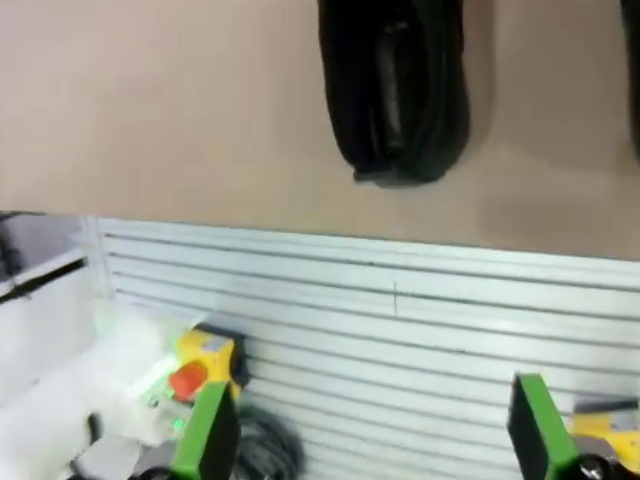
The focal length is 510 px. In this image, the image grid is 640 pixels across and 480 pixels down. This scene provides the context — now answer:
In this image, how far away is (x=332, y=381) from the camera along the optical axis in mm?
620

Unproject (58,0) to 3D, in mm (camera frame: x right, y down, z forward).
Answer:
(-286, -254, 465)

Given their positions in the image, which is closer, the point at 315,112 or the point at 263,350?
the point at 315,112

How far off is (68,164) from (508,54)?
464 mm

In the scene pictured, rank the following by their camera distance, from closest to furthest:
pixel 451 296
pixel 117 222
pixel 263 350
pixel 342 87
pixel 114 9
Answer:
1. pixel 342 87
2. pixel 114 9
3. pixel 451 296
4. pixel 263 350
5. pixel 117 222

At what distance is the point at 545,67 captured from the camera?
281 millimetres

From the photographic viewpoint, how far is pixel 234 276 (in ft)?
2.104

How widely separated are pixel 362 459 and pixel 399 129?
0.507 metres

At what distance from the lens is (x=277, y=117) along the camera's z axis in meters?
0.382

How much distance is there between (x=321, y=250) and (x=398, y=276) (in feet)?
0.298

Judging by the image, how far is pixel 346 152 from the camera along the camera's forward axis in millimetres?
264

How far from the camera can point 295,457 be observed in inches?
27.03

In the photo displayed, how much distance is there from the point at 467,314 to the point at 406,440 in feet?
0.661

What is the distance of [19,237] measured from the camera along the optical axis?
95.38 inches

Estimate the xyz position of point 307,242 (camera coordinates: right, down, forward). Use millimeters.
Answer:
(-14, 2, 571)

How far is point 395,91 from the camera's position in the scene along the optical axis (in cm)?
27.8

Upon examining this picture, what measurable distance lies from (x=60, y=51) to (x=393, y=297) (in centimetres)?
45.0

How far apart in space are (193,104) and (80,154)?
0.181 meters

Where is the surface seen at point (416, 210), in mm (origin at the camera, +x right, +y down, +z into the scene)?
(66, -20, 351)

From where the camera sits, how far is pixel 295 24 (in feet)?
1.154

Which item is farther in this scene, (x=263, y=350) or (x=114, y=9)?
(x=263, y=350)

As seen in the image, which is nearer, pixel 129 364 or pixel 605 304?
pixel 605 304

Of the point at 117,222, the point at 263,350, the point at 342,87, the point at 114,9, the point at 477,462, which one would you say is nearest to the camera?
the point at 342,87
